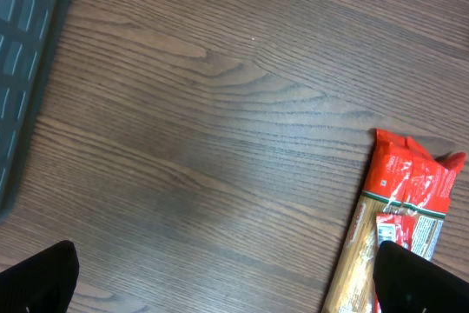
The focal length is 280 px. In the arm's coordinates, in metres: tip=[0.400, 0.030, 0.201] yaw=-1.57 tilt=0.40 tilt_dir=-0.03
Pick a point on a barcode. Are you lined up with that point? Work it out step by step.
Barcode: pixel (386, 229)
Where the gripper would land: (217, 177)
Gap right in the image ≈ 0.162 m
Gap up in the image ≈ -0.043 m
Image right, in the arm's axes = (cos(yaw), sin(yaw)) = (cos(-1.57), sin(-1.57)) = (0.001, -1.000)
Image up, in the arm's axes = (-sin(yaw), cos(yaw)) = (1.000, 0.001)
Move = gap right * image right + gap up * image up = 0.162 * (0.001, -1.000) + (-0.043) * (1.000, 0.001) = (-0.043, -0.162) m
Goal = tip + move = (0.400, 0.030) + (-0.043, -0.162) = (0.357, -0.132) m
Length of the move = sqrt((-0.043)^2 + (-0.162)^2) = 0.168 m
Lined up (within 0.02 m)? 0.168 >= 0.02, so no
